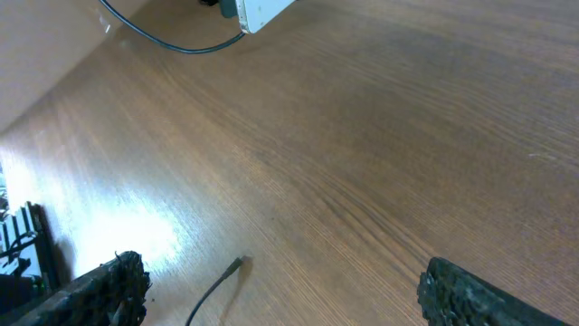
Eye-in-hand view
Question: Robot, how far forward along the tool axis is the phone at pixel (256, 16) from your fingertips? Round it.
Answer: 6 inches

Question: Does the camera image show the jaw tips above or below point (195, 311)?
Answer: above

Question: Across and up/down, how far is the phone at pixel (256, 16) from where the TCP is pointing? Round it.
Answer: 1 inch to the left; 3 inches up

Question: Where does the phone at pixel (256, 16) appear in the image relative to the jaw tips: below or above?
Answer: above

